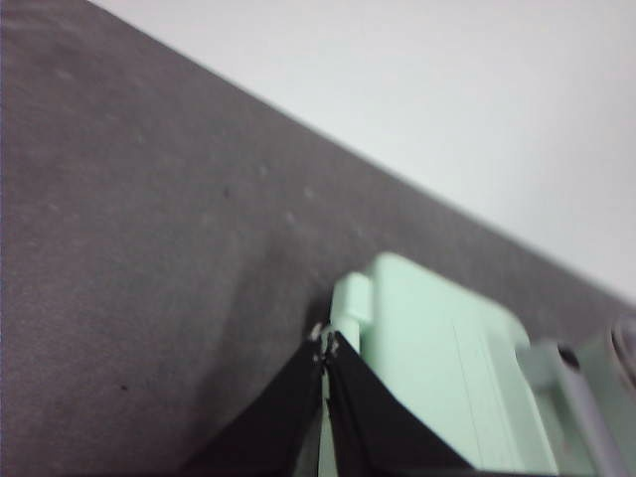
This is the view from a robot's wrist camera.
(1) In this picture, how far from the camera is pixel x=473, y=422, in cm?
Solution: 29.4 cm, roughly.
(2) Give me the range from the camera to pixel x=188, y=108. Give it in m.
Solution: Its depth is about 0.569 m.
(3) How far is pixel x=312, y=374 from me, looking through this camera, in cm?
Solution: The camera is 9.7 cm from pixel x=312, y=374.
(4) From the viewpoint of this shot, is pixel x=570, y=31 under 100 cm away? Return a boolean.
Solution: True
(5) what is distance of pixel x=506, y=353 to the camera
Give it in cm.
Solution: Around 37.1 cm.
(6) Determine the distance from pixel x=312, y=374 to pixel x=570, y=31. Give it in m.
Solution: I'd say 0.696 m.
